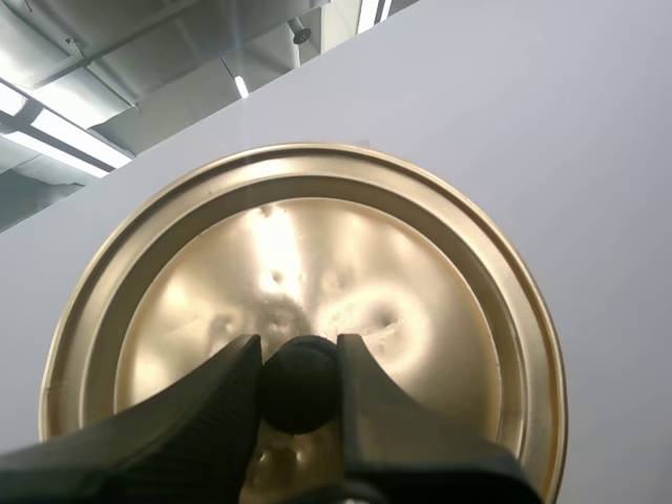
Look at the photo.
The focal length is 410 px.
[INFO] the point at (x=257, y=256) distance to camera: 0.152 meters
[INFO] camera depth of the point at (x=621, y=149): 0.320 meters
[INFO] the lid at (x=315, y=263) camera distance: 0.152 meters
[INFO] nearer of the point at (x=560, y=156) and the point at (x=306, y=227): the point at (x=306, y=227)
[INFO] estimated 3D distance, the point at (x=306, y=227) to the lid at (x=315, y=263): 0.014 meters
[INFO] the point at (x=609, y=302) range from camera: 0.304 meters
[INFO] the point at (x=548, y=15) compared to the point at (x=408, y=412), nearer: the point at (x=408, y=412)
